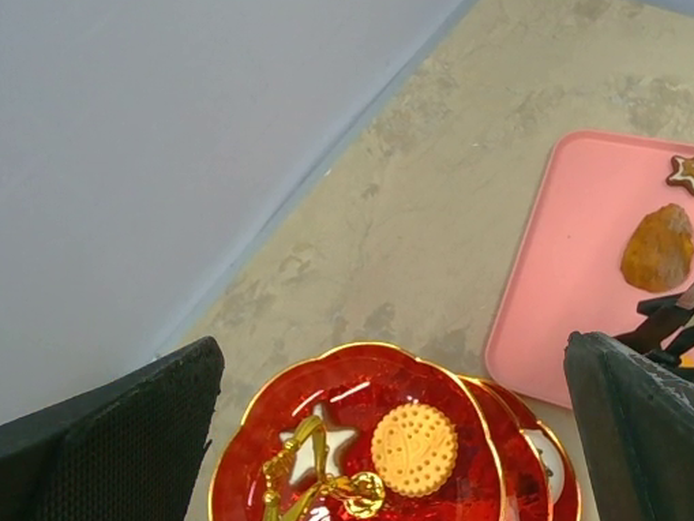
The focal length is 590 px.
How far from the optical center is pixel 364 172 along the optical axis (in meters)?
0.72

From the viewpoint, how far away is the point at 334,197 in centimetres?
71.5

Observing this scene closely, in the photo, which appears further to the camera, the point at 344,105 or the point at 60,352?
the point at 344,105

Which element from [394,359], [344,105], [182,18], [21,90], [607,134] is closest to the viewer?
[394,359]

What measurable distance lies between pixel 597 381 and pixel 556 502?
1.298ft

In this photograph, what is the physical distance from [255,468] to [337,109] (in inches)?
20.32

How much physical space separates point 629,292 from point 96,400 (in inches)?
20.90

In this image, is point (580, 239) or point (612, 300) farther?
point (580, 239)

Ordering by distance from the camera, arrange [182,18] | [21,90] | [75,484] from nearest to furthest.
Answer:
[75,484], [21,90], [182,18]

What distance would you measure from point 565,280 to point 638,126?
0.21 m

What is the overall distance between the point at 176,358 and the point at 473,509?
21.8 centimetres

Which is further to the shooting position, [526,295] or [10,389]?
[10,389]

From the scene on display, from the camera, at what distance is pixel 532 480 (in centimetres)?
36.8

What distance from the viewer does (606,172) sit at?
23.60 inches

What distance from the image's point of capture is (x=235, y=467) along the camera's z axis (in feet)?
1.11

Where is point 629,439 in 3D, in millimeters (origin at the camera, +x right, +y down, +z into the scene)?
(56, 36, 110)

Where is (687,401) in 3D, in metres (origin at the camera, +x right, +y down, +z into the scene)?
(0.056, 0.024, 0.090)

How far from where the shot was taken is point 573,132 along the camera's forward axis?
0.63m

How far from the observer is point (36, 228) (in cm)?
56.6

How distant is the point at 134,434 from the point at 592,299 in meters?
0.51

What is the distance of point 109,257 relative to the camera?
2.062 feet

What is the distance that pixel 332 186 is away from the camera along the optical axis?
724mm

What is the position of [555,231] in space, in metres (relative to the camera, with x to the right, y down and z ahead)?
(0.219, -0.031, 0.591)
